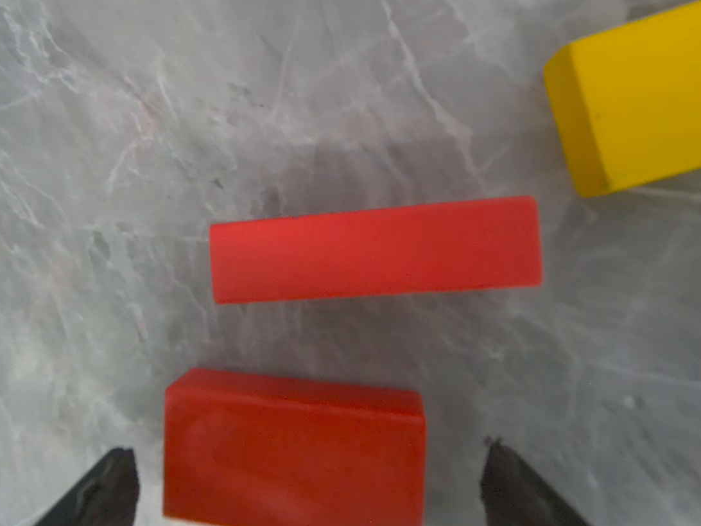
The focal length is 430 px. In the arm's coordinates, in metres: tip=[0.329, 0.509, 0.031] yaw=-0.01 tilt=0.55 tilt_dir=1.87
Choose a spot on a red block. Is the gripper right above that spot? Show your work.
Red block: at (294, 462)
Where the gripper would land: (296, 474)
Gap right in the image ≈ -0.001 m
Gap up in the image ≈ 0.002 m
Image right, in the arm's axes = (cos(yaw), sin(yaw)) = (cos(-0.01), sin(-0.01)) = (1.000, -0.010)
Image up, in the arm's axes = (-sin(yaw), cos(yaw)) = (0.010, 1.000)
Move = gap right · image right + gap up · image up = -0.001 · (1.000, -0.010) + 0.002 · (0.010, 1.000) = (-0.001, 0.002) m
New position = tip + move = (0.329, 0.509) + (-0.001, 0.002) = (0.328, 0.511) m
Length of the move = √((-0.001)² + 0.002²) = 0.002 m
Lined up (within 0.02 m)? 0.002 < 0.02, so yes
